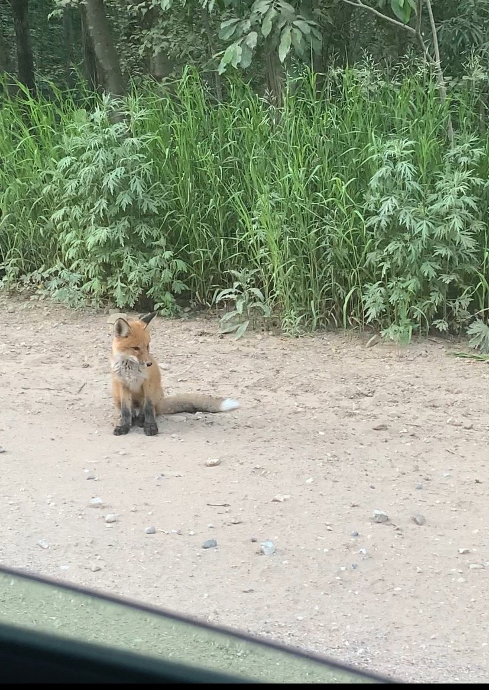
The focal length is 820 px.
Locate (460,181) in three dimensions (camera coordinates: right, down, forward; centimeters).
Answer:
(164, -125, 623)

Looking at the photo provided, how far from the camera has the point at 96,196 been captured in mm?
7102

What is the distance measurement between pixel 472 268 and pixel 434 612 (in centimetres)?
381

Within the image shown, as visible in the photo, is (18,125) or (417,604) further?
(18,125)

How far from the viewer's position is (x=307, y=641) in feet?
9.09

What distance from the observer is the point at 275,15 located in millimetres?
6262

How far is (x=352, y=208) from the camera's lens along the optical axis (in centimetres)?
659

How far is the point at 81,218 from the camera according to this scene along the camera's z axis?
7.28 m

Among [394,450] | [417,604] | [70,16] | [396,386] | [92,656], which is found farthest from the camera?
[70,16]

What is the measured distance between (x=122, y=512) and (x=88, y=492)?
0.93ft

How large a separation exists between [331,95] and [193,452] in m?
4.57

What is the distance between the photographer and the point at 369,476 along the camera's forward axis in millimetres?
4164

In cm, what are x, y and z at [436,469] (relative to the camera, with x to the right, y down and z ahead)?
(100, 65, 429)

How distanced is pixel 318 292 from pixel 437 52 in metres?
2.30

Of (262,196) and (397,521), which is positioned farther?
(262,196)

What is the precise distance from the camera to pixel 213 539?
11.5 ft

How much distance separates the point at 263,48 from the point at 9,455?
489cm

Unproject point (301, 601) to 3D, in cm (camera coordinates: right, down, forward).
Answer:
(21, 95, 302)

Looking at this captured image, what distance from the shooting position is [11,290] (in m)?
8.03

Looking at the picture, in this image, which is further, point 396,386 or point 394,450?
point 396,386

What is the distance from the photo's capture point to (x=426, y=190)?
6359mm

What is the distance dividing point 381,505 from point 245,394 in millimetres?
1815

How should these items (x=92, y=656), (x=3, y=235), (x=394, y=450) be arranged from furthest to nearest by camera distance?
(x=3, y=235) → (x=394, y=450) → (x=92, y=656)
